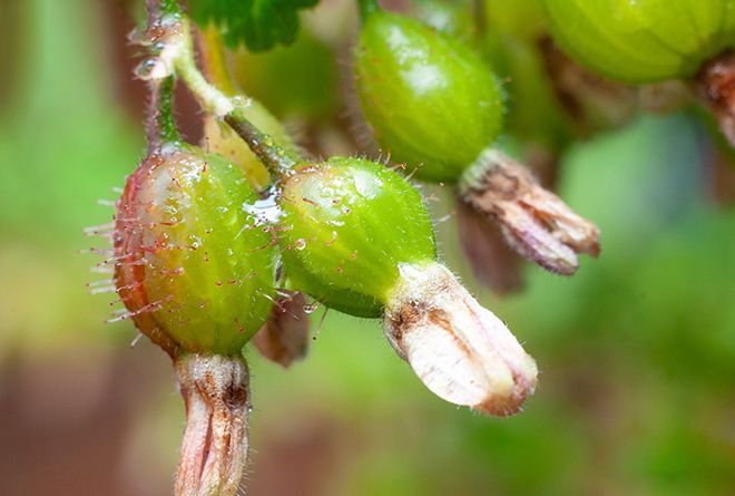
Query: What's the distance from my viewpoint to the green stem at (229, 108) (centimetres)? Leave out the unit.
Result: 8
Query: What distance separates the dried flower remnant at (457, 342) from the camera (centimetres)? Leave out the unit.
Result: 8
